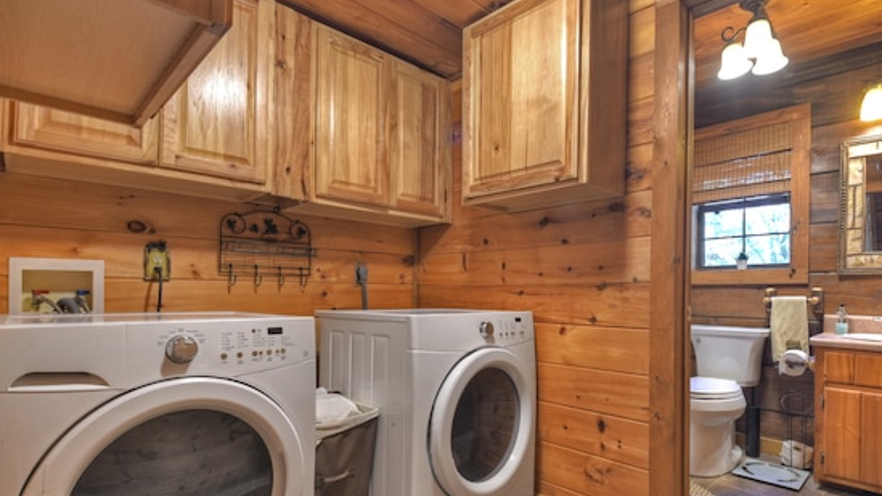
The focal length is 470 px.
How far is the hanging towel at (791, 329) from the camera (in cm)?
256.4
